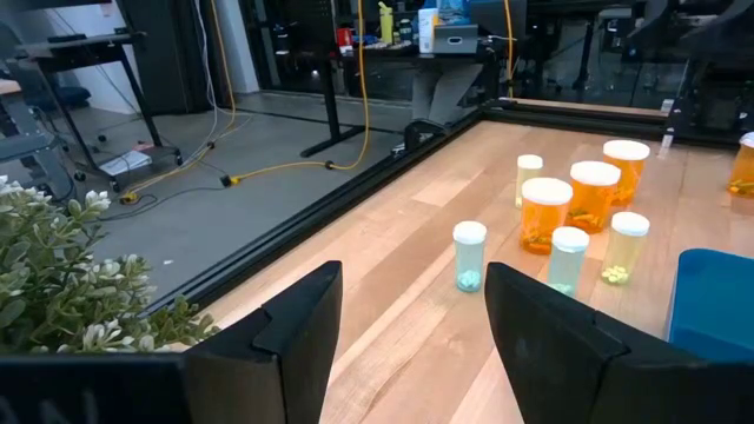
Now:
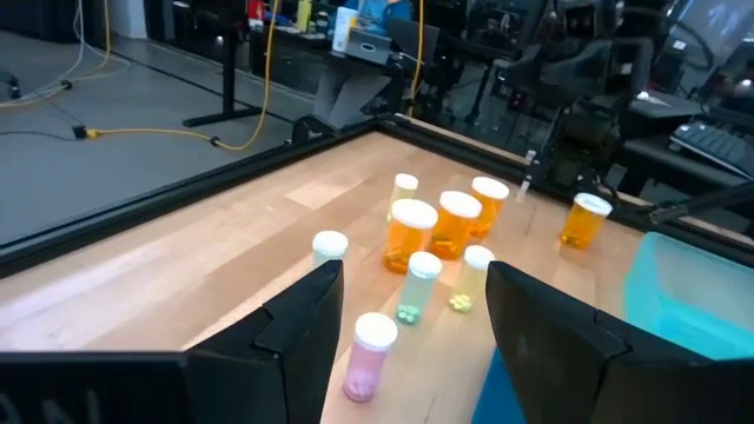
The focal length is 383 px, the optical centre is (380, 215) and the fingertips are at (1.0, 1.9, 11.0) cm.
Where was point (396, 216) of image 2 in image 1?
[527, 197]
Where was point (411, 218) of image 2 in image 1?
[544, 196]
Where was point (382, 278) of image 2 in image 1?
[524, 261]
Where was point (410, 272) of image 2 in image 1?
[556, 249]
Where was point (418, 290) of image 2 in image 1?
[566, 267]
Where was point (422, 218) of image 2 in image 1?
[555, 194]
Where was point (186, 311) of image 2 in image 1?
[352, 312]
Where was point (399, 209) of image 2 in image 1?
[529, 189]
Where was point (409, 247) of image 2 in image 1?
[547, 226]
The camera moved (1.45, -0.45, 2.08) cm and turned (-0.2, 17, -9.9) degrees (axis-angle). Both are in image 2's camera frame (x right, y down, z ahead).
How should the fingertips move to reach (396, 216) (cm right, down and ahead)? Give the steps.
Match in image 1: (527, 197)
Lens distortion: small, but there's too little parallax to triangulate reliably
Depth ≈ 36.2 cm
Right of the camera = (x − centre x) × depth / focal length = (396 − 380) × 36.2 / 383 = 1.5 cm
Down from the camera = (y − centre y) × depth / focal length = (216 − 215) × 36.2 / 383 = 0.1 cm
From the fingertips = (right, down, depth) − fingertips = (1.5, 0.1, 36.2) − (1.0, 1.9, 11.0) = (0.5, -1.8, 25.2) cm
Would closing now pinch that exact spot? no
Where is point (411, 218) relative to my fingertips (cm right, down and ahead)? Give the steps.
Match in image 1: (544, 196)
Lens distortion: small, but there's too little parallax to triangulate reliably
Depth ≈ 35.8 cm
Right of the camera = (x − centre x) × depth / focal length = (411 − 380) × 35.8 / 383 = 2.9 cm
Down from the camera = (y − centre y) × depth / focal length = (218 − 215) × 35.8 / 383 = 0.3 cm
From the fingertips = (right, down, depth) − fingertips = (2.9, 0.3, 35.8) − (1.0, 1.9, 11.0) = (1.9, -1.6, 24.8) cm
Would closing now pinch that exact spot? no
